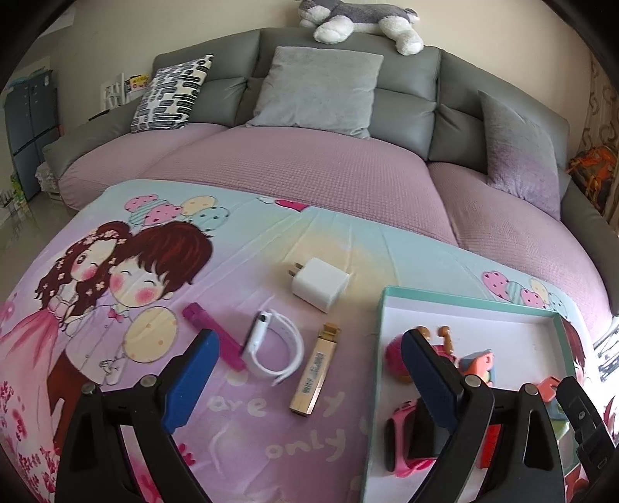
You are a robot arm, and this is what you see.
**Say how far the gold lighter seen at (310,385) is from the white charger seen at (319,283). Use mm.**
94 mm

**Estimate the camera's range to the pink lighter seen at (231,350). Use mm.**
187 mm

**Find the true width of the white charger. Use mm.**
48 mm

